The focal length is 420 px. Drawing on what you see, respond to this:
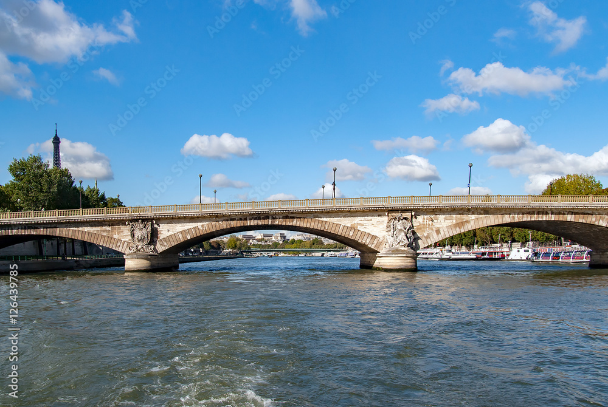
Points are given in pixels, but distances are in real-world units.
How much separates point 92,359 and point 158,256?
115 feet

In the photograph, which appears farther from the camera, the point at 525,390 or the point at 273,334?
the point at 273,334

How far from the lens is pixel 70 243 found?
74.9m

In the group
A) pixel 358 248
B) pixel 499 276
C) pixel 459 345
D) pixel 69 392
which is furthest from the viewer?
pixel 358 248

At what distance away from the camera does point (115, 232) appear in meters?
44.5

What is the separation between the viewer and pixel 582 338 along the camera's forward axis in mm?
13805

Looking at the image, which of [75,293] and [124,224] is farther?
[124,224]

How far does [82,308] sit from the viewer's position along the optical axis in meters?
19.5

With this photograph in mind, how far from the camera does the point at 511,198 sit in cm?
3862

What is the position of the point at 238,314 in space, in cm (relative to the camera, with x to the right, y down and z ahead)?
(-269, 454, 1700)

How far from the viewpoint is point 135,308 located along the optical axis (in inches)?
766

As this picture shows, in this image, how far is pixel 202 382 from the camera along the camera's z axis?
31.1 feet

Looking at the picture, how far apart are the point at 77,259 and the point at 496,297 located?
5161cm

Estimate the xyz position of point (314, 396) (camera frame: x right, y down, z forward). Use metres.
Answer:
(0.21, 4.00, 8.65)

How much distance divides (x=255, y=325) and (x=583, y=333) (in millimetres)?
11427

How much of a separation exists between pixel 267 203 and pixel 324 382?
3240 cm

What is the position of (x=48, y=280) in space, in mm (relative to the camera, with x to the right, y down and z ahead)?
(-21304, 6409, 34781)

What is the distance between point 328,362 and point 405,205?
3018 centimetres

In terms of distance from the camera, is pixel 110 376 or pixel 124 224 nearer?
pixel 110 376

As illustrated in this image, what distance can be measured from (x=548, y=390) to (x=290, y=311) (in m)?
10.5

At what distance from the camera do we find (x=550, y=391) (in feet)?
30.1

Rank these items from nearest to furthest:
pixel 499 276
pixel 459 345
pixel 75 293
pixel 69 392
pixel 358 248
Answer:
pixel 69 392
pixel 459 345
pixel 75 293
pixel 499 276
pixel 358 248

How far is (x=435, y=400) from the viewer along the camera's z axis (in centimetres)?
848
